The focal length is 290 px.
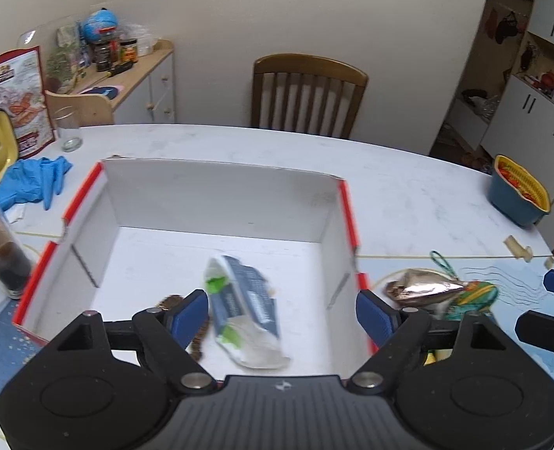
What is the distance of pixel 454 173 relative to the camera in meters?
0.58

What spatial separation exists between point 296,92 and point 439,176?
74.8 cm

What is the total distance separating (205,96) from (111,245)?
0.98 m

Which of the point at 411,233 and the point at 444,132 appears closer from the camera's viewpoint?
the point at 411,233

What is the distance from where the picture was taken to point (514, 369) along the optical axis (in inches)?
1.81

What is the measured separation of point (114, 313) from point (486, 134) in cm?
293.2

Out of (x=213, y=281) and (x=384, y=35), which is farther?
(x=384, y=35)

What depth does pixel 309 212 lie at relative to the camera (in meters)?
0.34

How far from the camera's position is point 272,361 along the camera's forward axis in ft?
0.80

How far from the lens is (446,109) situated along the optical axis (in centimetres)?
119.8

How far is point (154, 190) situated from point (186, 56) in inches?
37.10

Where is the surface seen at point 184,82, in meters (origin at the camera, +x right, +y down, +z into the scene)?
(-0.386, -0.592, 1.070)

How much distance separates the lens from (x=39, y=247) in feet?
1.03

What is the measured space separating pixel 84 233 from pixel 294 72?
995 millimetres

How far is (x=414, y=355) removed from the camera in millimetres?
70

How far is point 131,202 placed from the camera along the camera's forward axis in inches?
13.05

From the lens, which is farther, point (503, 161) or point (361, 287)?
point (503, 161)

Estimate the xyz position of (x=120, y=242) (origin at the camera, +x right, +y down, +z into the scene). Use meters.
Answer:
(-0.204, 0.023, 0.343)

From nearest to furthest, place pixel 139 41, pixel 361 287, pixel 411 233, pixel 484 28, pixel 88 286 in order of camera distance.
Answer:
pixel 361 287 < pixel 88 286 < pixel 411 233 < pixel 139 41 < pixel 484 28

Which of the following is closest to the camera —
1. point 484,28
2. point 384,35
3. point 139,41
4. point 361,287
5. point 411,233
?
point 361,287

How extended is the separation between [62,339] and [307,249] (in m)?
0.32

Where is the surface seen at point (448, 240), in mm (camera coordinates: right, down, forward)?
(285, 26, 427)

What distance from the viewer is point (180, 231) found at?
1.205 feet
